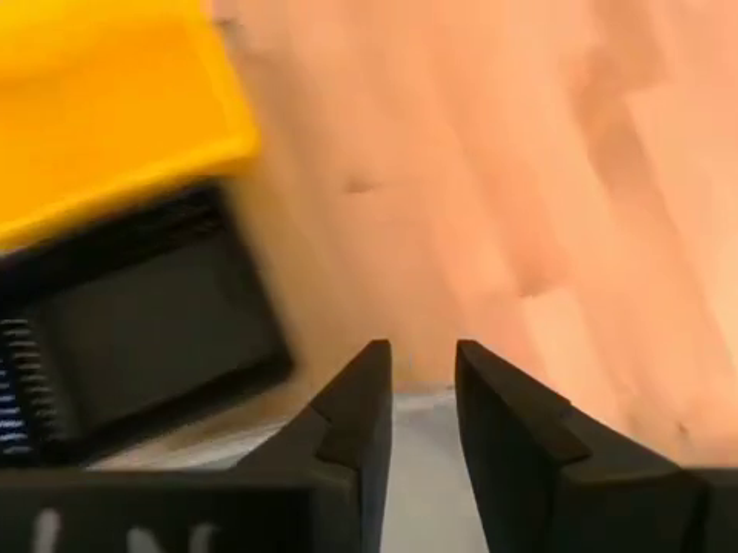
(1) Which is at less depth: the spot at column 597, row 74 or the spot at column 11, row 278?
Solution: spot at column 11, row 278
(2) From where this photo was taken, how far away is the spot at column 300, row 264 in cm?
Solution: 34.8
(3) what is distance of the spot at column 495, row 76 to the camera
Answer in cm.
Solution: 37.6
(4) Compute the depth of the spot at column 528, row 96 in camera coordinates. Answer in cm.
Solution: 37.5
